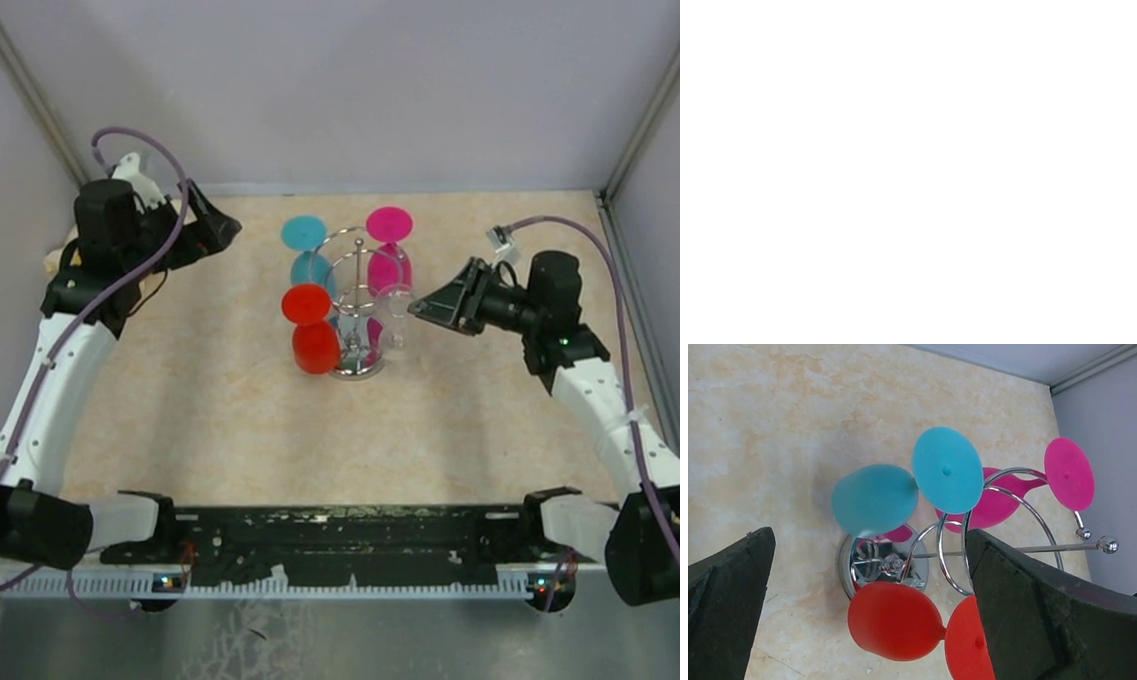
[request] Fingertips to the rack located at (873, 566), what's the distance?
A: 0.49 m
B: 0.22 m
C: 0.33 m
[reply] C
